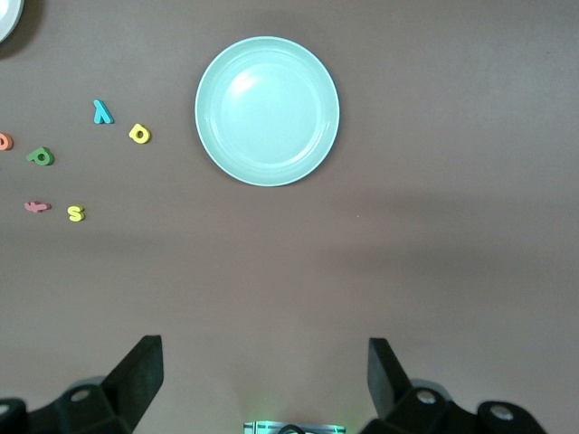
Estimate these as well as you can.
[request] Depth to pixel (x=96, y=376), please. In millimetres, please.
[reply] 644 millimetres.
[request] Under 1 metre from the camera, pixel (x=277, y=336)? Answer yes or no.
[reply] Yes.
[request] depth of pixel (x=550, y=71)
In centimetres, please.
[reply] 48.9 centimetres.
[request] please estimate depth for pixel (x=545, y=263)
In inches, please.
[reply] 22.6 inches.
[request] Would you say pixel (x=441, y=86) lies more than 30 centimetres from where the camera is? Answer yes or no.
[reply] Yes.
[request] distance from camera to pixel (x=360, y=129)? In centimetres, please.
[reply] 51.3 centimetres.
